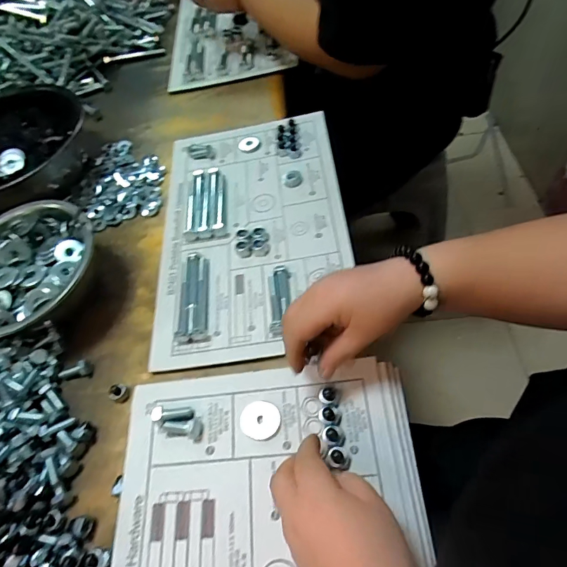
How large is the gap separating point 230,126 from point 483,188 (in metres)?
1.174

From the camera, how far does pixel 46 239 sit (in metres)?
0.478

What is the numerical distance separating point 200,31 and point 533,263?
30.57 inches

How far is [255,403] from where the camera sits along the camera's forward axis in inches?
13.73

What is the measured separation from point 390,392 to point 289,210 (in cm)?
26.2

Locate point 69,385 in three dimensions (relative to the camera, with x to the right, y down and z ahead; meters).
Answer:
(-0.226, 0.108, 0.420)

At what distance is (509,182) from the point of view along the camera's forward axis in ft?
5.070

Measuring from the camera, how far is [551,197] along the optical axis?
1.391 metres

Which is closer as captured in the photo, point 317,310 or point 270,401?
point 317,310

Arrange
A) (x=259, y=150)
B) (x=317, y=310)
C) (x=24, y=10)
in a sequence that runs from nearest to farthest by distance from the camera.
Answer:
1. (x=317, y=310)
2. (x=259, y=150)
3. (x=24, y=10)

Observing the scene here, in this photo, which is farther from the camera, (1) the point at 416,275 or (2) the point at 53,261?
(2) the point at 53,261

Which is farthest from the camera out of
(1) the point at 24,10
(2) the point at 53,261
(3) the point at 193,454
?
(1) the point at 24,10

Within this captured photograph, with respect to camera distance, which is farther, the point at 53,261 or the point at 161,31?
the point at 161,31

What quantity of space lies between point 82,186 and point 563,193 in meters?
1.425

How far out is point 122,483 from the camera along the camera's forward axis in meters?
0.339

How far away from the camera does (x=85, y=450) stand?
37.5 centimetres

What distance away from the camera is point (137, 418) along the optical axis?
36.3 centimetres

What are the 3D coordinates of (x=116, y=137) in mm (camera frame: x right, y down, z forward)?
(-275, -238, 687)

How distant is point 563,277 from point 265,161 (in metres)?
0.393

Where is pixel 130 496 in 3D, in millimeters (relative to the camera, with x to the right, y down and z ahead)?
(-127, 177, 326)

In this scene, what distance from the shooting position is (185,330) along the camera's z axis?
42.6cm

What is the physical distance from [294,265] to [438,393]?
0.865 ft

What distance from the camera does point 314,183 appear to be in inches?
21.18
